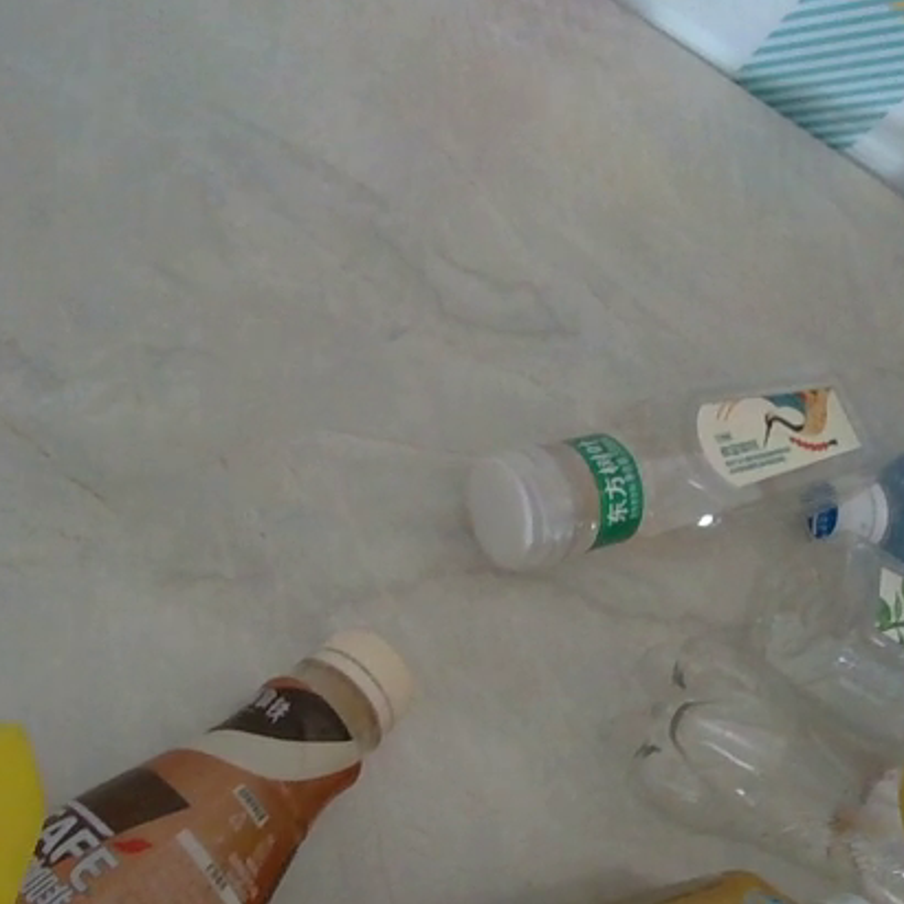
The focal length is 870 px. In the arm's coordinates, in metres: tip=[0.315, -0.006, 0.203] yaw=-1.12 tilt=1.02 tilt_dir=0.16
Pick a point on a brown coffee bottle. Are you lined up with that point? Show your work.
Brown coffee bottle: pixel (179, 834)
Going straight down, the gripper lands at: (221, 845)
Gap right in the picture ~ -0.010 m
Gap up in the picture ~ 0.002 m
Picture right, in the arm's axes = (cos(yaw), sin(yaw)) = (cos(-1.12), sin(-1.12)) = (0.436, -0.900)
Picture up, in the arm's axes = (-sin(yaw), cos(yaw)) = (0.900, 0.436)
Move = gap right * picture right + gap up * picture up = -0.010 * (0.436, -0.900) + 0.002 * (0.900, 0.436) = (-0.003, 0.010) m
Goal = tip + move = (0.315, -0.006) + (-0.003, 0.010) = (0.312, 0.004) m
Distance to move = sqrt((-0.003)**2 + 0.010**2) = 0.010 m
Lined up (within 0.02 m)? 0.010 < 0.02, so yes
